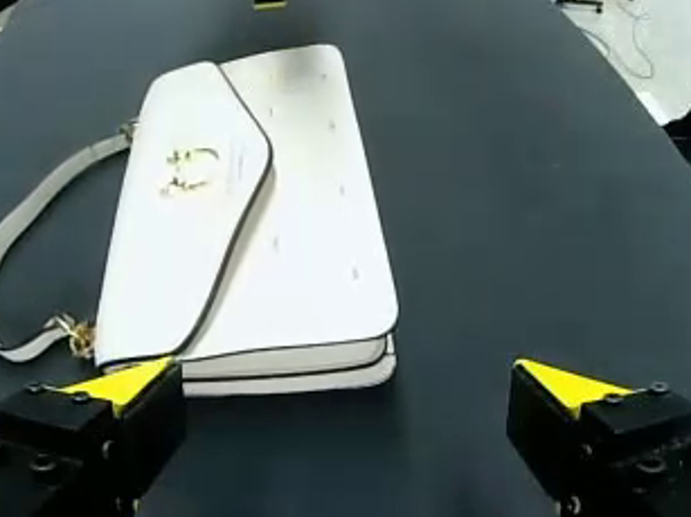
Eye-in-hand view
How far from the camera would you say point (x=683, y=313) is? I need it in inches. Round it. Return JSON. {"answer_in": 10}
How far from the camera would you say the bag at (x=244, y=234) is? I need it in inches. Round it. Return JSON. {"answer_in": 8}
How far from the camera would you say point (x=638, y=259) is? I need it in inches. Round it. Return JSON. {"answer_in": 11}
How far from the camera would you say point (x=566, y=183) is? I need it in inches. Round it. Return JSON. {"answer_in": 12}
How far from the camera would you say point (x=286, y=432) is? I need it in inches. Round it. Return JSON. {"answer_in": 9}
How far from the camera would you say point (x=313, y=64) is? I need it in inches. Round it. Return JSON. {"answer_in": 11}
